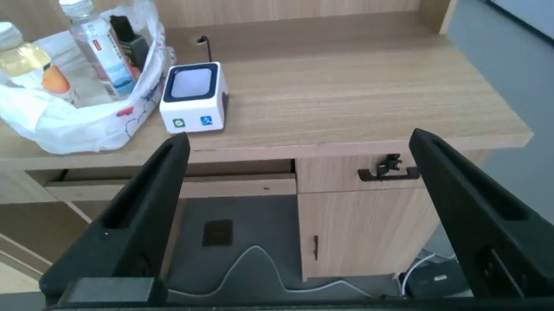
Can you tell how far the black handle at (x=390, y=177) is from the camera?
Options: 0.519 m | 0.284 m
0.519 m
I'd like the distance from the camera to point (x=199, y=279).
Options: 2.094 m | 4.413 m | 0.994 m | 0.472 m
0.994 m
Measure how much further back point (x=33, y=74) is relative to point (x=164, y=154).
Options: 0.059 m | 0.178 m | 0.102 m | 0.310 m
0.310 m
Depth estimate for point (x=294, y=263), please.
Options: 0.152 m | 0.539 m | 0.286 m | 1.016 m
1.016 m
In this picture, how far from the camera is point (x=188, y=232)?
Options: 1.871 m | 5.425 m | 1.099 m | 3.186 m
1.099 m
